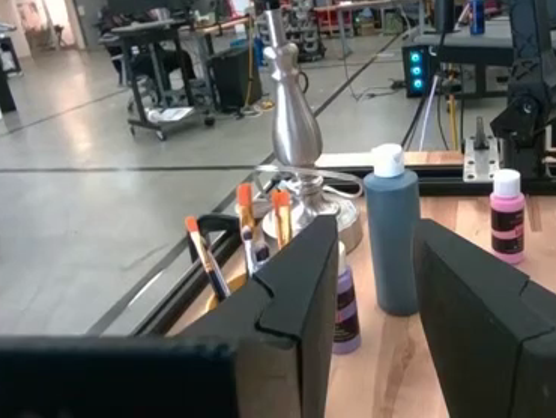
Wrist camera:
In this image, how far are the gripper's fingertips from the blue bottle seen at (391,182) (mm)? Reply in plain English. Straight-line range from the fingertips to the blue bottle seen at (391,182): 319 millimetres.
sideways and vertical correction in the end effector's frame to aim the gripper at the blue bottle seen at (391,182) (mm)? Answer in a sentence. Aligning the claw with the blue bottle seen at (391,182) in the tool frame takes 42 millimetres right and 115 millimetres down.
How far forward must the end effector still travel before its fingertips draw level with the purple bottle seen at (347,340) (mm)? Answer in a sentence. Looking down the gripper's axis, the fingertips are behind the purple bottle seen at (347,340) by 249 millimetres.
